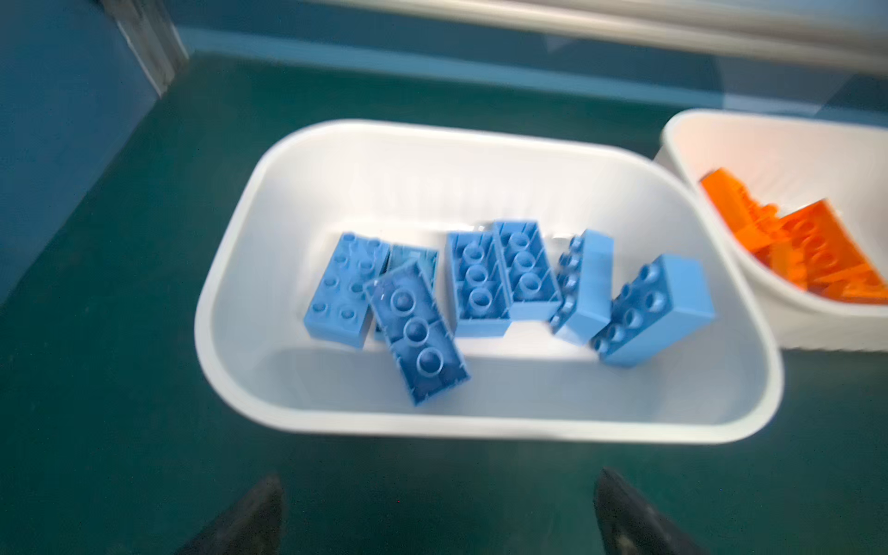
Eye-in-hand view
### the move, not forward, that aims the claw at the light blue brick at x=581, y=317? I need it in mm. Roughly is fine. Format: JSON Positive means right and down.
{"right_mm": 78, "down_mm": -2}

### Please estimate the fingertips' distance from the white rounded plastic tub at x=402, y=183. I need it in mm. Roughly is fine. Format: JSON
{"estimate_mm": 163}

